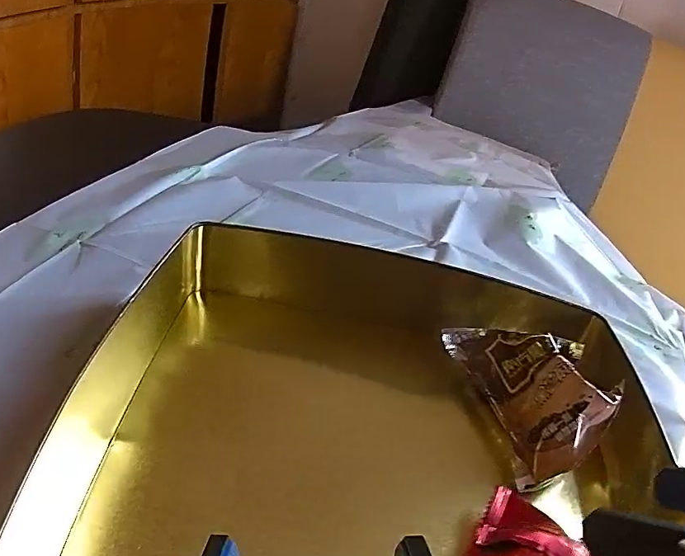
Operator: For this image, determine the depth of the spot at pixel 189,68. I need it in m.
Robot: ~1.028 m.
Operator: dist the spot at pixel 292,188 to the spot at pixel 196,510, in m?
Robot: ~0.342 m.
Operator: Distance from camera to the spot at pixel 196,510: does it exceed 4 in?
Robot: Yep.
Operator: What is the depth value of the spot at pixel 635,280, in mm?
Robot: ~525 mm.
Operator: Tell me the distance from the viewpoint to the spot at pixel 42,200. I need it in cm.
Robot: ~42.1 cm.
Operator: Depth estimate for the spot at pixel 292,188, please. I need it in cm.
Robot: ~48.2 cm.
